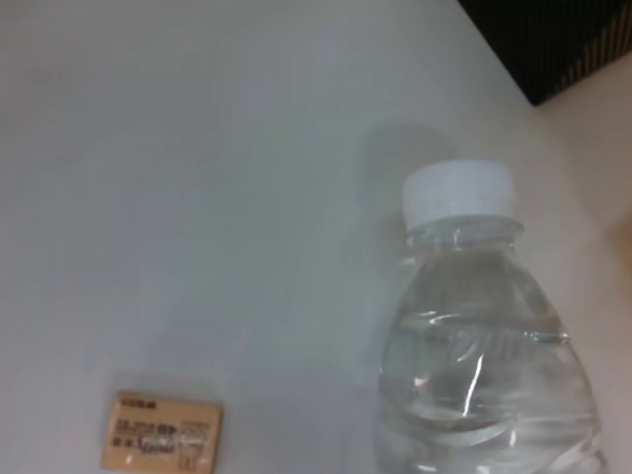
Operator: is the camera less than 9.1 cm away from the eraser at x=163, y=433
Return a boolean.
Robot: false
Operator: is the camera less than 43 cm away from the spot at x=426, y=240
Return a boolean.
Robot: true
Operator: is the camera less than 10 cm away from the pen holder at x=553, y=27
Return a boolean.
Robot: false
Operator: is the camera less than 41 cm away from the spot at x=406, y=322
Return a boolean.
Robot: true
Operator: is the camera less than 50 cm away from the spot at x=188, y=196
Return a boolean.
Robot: true
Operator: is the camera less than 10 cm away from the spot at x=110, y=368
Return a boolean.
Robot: false
